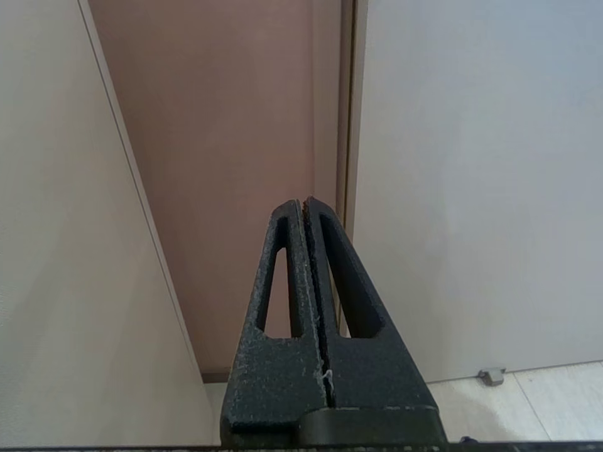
[INFO] the point at <240, 72>/the point at <448, 343> closer to camera: The point at <240, 72>
[INFO] the floor at <553, 402> observed depth: 86.1 centimetres
[INFO] the point at <524, 270> distance from viewpoint: 72.1 centimetres
[INFO] distance camera to the point at <126, 64>: 52.6 centimetres
[INFO] point-to-point distance the floor at <553, 402>–the point at <63, 126>: 98.9 centimetres
[INFO] the point at <86, 129> depth estimate: 36.3 centimetres
[INFO] the point at <126, 64> to the point at <240, 72> dist: 15.2 centimetres
[INFO] sensor-to-point at <63, 126> distance: 32.3 centimetres
